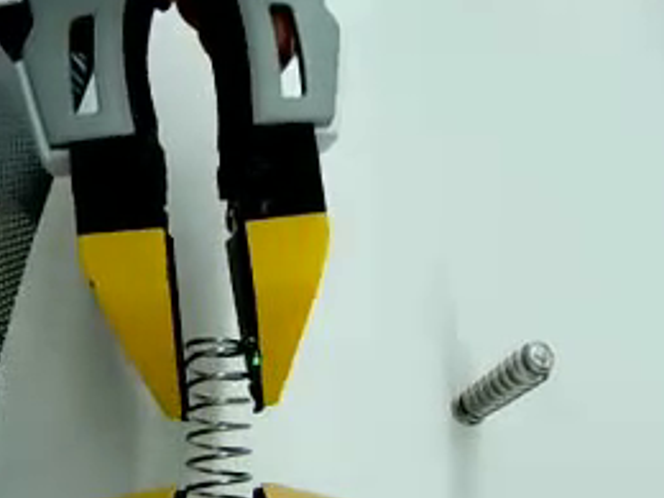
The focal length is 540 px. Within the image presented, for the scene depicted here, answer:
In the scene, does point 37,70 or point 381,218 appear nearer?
point 37,70

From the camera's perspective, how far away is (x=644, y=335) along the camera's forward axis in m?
0.271

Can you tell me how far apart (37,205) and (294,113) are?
190 millimetres

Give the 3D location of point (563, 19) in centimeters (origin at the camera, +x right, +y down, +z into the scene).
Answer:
(24.2, -22.2, 47.3)

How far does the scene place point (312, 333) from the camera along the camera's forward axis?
22.7cm

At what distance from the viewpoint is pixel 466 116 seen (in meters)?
0.336

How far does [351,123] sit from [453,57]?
4.92 inches

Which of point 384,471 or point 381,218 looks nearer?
point 384,471

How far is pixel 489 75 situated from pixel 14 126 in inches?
12.44

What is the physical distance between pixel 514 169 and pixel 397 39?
13.2 cm

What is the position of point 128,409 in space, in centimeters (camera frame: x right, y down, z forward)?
(-7.5, 6.2, 18.9)

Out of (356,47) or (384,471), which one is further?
(356,47)

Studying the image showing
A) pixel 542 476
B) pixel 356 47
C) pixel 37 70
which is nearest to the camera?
pixel 37 70

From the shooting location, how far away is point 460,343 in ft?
0.790

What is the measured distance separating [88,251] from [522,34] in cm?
42.6

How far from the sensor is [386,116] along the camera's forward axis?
0.318 meters

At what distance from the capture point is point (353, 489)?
0.193m

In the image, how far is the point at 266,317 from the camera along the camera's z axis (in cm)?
12.9

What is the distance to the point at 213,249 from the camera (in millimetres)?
238

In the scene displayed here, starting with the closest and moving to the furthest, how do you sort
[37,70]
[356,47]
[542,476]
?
[37,70]
[542,476]
[356,47]

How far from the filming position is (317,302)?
0.235 m

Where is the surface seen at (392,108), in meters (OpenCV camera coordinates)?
(0.039, -0.085, 0.322)

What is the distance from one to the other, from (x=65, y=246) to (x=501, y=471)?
216 mm
